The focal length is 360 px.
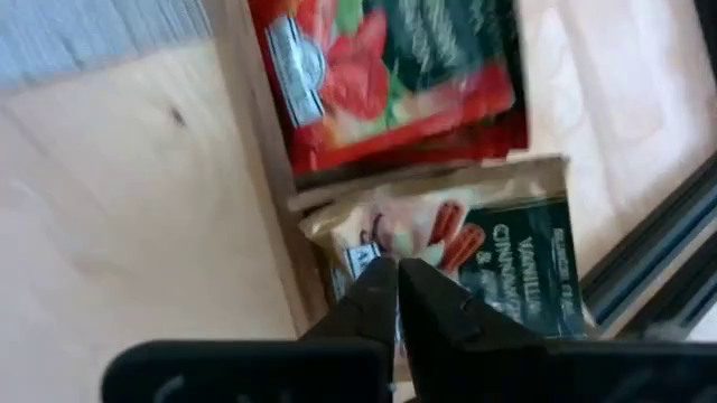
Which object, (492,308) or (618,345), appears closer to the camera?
(618,345)

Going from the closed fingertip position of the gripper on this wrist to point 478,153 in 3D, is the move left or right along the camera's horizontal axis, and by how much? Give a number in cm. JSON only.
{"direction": "right", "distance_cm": 2.6}

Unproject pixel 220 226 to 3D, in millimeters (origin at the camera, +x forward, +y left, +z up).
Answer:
(147, 57, -10)

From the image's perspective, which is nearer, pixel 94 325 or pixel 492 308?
pixel 492 308

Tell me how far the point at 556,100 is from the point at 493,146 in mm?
132

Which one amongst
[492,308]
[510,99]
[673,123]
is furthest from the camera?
[673,123]

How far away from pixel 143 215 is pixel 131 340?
1.91 inches

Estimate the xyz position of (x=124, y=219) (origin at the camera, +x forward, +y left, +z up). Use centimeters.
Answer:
(13.4, 8.8, -0.6)

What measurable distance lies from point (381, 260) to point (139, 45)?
4.69 inches

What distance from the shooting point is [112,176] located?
0.132 meters

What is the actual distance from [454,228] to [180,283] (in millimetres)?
107

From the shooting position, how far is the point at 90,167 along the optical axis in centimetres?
12.9

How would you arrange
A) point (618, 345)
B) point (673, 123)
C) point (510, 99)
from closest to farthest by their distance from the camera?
point (618, 345), point (510, 99), point (673, 123)

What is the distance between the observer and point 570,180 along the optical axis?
0.707ft

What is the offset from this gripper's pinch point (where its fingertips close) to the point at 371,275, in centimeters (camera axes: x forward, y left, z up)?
(-2.2, 0.8, 0.1)

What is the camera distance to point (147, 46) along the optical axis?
133mm

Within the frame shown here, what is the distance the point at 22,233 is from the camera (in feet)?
0.405

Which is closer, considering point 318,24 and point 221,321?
point 318,24

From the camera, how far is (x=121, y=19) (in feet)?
0.426

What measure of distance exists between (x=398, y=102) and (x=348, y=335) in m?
0.071

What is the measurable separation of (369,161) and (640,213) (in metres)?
0.220

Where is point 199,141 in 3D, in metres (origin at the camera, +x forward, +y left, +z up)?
(0.142, 0.063, 0.024)

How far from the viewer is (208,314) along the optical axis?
147 millimetres

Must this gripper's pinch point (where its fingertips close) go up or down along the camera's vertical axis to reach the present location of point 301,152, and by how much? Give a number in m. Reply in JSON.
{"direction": "up", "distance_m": 0.034}

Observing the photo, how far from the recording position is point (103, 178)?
131mm

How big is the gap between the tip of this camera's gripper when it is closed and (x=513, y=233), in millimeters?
37

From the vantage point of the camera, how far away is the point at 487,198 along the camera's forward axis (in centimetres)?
10.8
